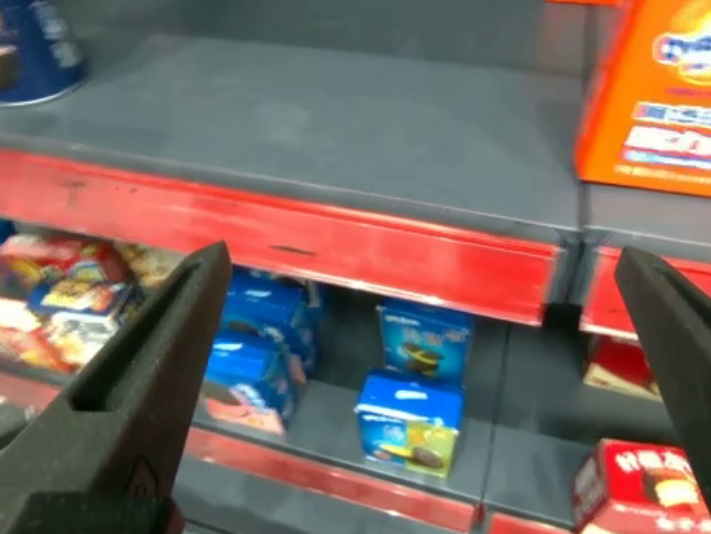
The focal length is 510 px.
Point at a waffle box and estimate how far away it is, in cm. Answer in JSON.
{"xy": [409, 408], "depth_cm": 47.5}
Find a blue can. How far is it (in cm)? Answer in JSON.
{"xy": [11, 39], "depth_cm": 28.6}
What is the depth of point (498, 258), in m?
0.24
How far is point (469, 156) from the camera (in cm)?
26.6
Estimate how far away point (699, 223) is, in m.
0.23
